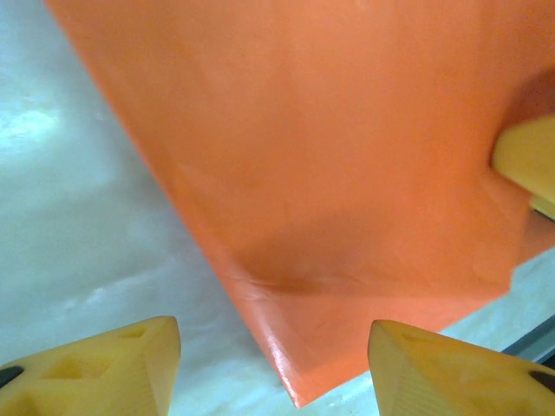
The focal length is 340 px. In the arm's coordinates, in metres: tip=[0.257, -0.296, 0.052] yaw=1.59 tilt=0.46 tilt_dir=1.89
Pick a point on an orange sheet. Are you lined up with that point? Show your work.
Orange sheet: at (315, 134)
Where the gripper would land: (235, 280)
Offset right in the picture ≈ 0.029 m
Offset up in the picture ≈ 0.049 m
Picture right, in the arm's axes = (cos(yaw), sin(yaw)) = (cos(1.59), sin(1.59)) = (-0.019, 1.000)
Picture up, in the arm's axes = (-sin(yaw), cos(yaw)) = (-1.000, -0.019)
Move = offset right × picture right + offset up × picture up = 0.029 × (-0.019, 1.000) + 0.049 × (-1.000, -0.019) = (-0.050, 0.028) m
Target = tip + move = (0.257, -0.296) + (-0.050, 0.028) = (0.207, -0.268) m
Length of the move = √((-0.050)² + 0.028²) = 0.057 m
Lined up (within 0.02 m)? 0.057 ≥ 0.02, so no
